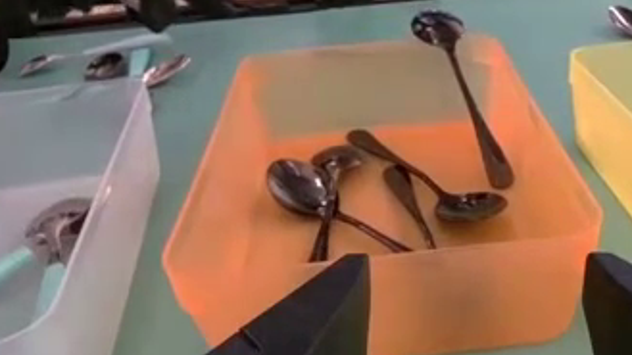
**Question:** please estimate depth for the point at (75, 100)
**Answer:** 472 mm.

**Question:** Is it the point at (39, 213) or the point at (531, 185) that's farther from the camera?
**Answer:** The point at (39, 213).

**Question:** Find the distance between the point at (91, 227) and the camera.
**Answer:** 324 mm.

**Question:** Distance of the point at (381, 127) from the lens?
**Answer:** 497 mm.

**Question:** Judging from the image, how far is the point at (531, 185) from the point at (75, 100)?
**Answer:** 318 mm.

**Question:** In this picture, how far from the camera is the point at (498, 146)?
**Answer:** 402 mm.

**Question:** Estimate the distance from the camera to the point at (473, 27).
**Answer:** 710 mm.

